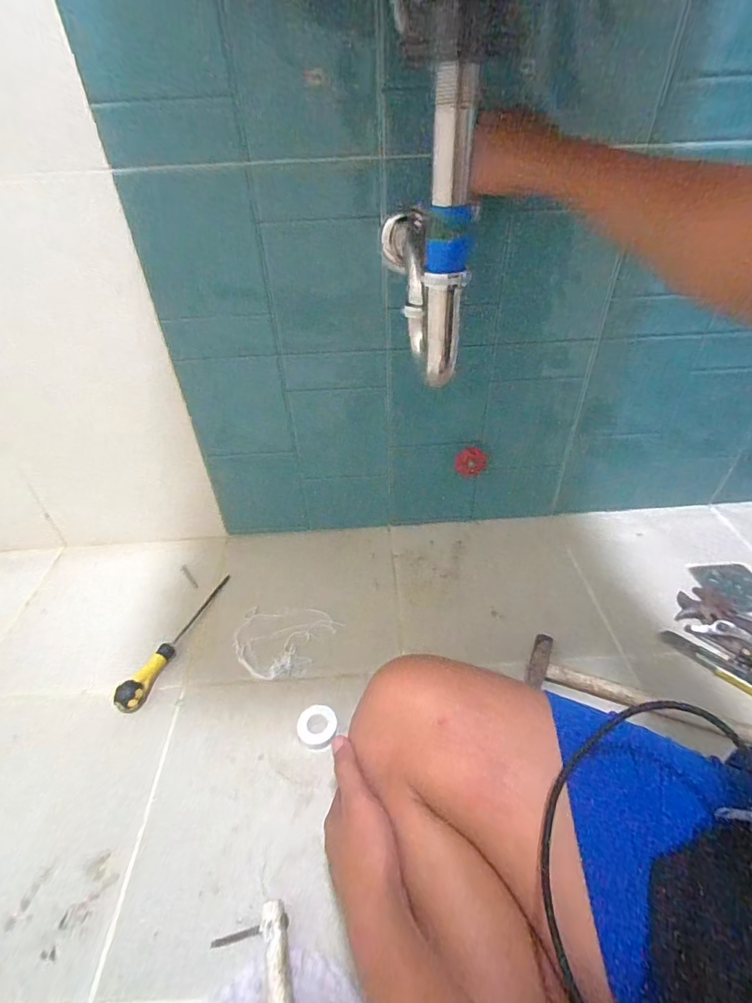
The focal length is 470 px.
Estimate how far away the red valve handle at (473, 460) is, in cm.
78.7
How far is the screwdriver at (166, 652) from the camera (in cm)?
69.0
